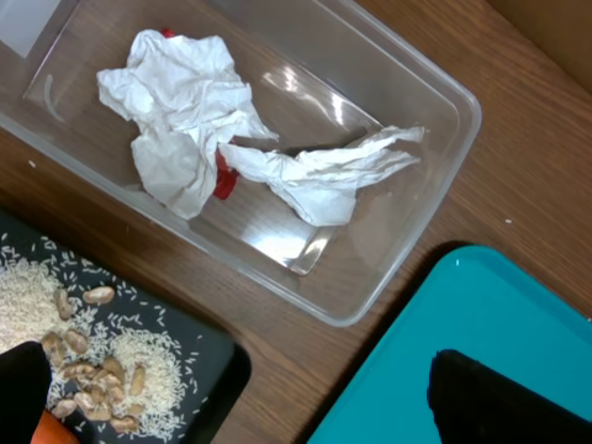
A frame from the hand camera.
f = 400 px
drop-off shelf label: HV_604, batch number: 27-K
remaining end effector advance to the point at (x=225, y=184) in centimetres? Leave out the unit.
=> 23.0
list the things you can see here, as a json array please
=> ["clear plastic bin", "crumpled white tissue-like pieces", "shiny red bits", "black tray", "white rice-like grains", "tan bean-like pieces", "teal tray", "orange object", "black gripper fingers", "brown wood-grain table"]
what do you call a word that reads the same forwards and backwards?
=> it's called a palindrome.
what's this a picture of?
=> a view down onto a wooden-looking table with a clear bin of crumpled white pieces, a black tray of grains and beans, and a teal tray.
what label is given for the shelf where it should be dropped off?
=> the drop-off shelf label is HV_604.
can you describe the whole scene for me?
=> a clear plastic bin sits at the top of a brown wood-grain surface, holding crumpled white pieces and some shiny red bits. at the lower left is a black tray scattered with rice-like grains and tan bean-like pieces, and at the lower right is a teal tray. two black gripper fingers poke in along the bottom.
